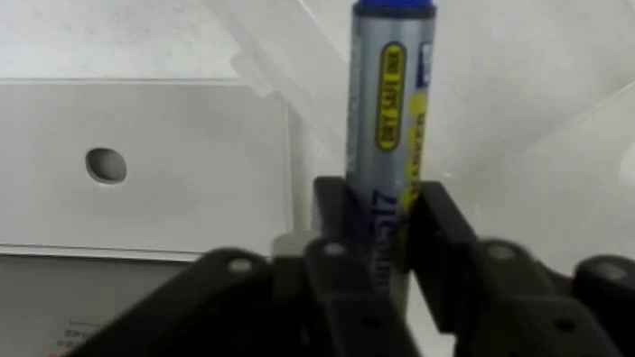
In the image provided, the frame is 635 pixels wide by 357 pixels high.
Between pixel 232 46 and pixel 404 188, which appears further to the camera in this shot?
pixel 232 46

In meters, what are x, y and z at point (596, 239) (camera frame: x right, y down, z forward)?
(0.135, 0.029, 0.337)

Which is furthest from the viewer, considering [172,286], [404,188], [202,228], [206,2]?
[202,228]

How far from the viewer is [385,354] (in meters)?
0.093

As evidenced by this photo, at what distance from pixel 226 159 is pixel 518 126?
13.5 centimetres

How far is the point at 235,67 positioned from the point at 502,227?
0.502ft

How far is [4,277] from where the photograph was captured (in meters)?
0.333

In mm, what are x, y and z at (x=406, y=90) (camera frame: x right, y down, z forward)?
(19, -19, 147)

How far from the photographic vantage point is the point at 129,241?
0.337 metres

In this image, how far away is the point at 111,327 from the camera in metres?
0.102

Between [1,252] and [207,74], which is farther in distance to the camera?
[1,252]

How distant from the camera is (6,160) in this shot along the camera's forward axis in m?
0.316

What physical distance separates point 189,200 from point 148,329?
0.225 meters

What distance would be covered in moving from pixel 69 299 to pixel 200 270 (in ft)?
0.761

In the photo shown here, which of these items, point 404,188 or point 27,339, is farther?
point 27,339

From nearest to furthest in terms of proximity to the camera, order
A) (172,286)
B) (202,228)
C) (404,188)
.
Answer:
(172,286) < (404,188) < (202,228)

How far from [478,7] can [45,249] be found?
24.6cm

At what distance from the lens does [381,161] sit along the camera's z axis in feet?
0.502

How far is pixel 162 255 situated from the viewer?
340 millimetres

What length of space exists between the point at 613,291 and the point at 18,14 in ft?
0.911

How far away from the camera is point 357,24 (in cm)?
14.6

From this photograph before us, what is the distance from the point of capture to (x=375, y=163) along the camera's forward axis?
154 millimetres

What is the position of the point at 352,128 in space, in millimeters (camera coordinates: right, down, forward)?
(8, -12, 155)
